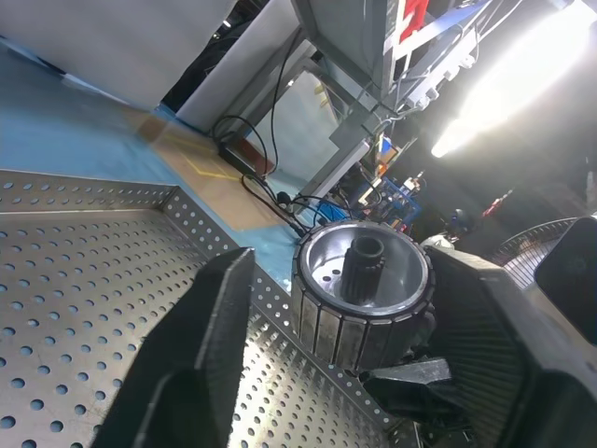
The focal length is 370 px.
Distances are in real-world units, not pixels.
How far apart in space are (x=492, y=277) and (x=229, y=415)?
0.203 feet

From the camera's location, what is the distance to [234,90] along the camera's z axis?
1.00m

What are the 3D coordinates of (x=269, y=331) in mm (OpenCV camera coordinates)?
(-30, 117, 401)

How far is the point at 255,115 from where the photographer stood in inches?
44.44

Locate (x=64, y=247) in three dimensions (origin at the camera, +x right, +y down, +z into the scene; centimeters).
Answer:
(-17.2, 1.7, 26.9)

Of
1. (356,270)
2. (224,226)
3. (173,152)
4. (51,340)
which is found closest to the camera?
(356,270)

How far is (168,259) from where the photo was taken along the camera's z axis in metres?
0.37

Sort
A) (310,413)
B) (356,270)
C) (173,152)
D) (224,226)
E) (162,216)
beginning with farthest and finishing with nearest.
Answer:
1. (173,152)
2. (224,226)
3. (162,216)
4. (310,413)
5. (356,270)

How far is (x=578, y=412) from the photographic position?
58mm

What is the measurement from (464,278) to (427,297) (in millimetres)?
14

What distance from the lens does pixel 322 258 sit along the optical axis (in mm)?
108

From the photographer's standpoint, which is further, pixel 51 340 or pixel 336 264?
pixel 51 340

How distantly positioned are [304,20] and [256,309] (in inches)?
29.83

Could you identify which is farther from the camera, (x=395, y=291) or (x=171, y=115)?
(x=171, y=115)

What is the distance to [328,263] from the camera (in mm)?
108

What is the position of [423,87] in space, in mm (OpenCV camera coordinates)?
(353, -384, 1006)

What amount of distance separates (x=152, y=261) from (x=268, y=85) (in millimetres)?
843

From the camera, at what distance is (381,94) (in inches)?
36.50

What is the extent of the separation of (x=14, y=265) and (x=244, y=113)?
3.067 feet

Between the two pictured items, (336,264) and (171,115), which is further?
(171,115)

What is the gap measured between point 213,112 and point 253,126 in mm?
160

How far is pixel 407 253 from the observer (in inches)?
4.10

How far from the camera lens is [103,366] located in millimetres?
218
